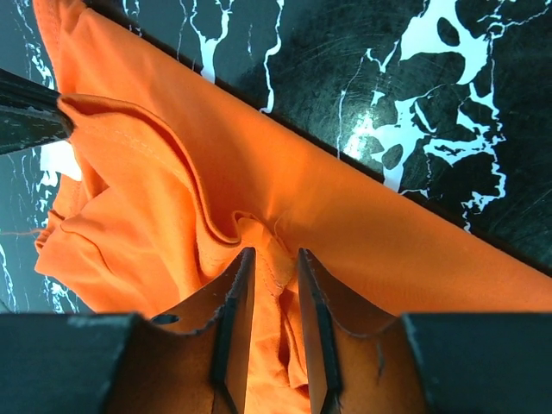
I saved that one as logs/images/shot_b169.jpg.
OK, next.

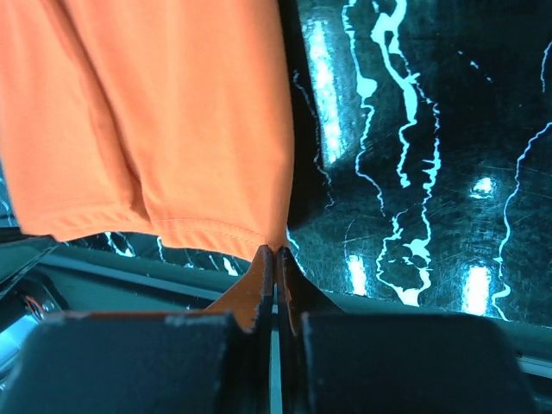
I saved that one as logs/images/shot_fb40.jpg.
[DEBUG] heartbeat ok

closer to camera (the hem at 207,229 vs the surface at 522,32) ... The surface at 522,32.
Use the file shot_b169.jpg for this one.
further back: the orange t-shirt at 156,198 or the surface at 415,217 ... The orange t-shirt at 156,198.
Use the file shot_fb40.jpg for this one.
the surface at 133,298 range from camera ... 29.8 centimetres.
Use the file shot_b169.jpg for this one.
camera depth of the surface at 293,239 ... 15.7 centimetres.
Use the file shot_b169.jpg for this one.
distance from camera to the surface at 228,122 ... 16.0 centimetres.
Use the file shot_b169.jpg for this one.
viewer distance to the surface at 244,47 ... 14.7 centimetres.
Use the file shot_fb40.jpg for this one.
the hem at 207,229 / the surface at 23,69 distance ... 13.4 centimetres.
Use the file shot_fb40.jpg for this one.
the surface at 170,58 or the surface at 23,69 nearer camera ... The surface at 170,58.
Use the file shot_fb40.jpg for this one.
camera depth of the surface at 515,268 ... 12.6 centimetres.
